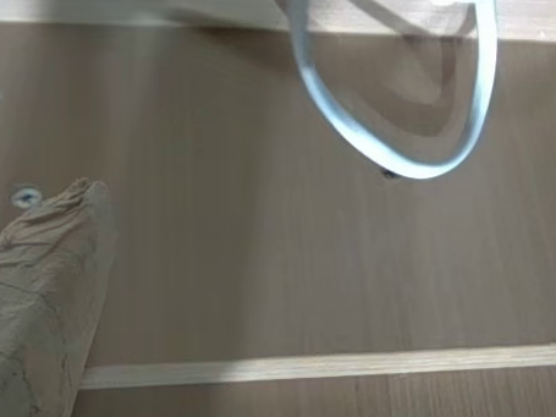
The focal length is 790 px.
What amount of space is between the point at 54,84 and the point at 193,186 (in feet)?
0.175

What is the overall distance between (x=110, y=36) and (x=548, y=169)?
14.6 cm

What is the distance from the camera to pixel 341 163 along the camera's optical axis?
0.812ft

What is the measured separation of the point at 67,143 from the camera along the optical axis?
24.3cm

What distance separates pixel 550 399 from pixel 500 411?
0.017 meters

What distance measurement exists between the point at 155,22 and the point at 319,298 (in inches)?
4.12

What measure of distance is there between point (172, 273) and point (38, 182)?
0.158 feet

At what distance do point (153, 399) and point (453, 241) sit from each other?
0.328 feet

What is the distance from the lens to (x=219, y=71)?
0.258 metres

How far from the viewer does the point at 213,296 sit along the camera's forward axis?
0.227 meters

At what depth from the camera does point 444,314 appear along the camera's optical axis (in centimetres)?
22.9

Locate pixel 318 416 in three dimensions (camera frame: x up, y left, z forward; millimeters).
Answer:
(-59, -11, 221)

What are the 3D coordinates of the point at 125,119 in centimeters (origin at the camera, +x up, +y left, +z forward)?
(2.7, 4.6, 24.8)

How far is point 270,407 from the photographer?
22.1 cm

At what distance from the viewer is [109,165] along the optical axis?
0.242 metres

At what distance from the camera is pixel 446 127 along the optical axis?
0.840 feet

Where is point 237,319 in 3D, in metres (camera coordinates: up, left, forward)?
(-0.031, 0.011, 0.224)

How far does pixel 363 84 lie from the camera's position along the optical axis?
0.852 ft
